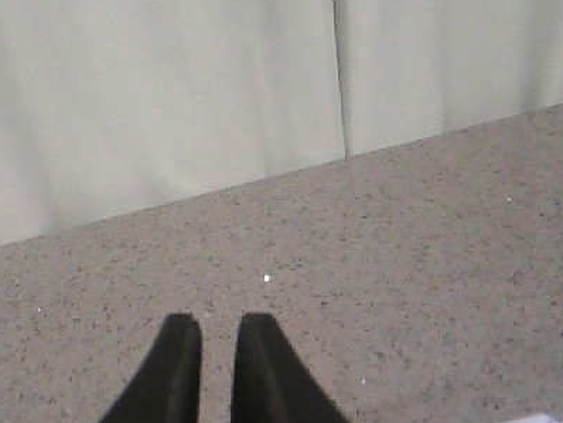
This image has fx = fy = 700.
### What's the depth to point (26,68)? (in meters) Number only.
0.473

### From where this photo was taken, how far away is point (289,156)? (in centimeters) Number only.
58.9

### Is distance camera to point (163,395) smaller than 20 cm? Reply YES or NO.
YES

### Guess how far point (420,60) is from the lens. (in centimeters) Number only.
57.6

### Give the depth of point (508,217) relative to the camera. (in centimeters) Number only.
52.9

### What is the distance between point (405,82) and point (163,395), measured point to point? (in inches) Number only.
20.7

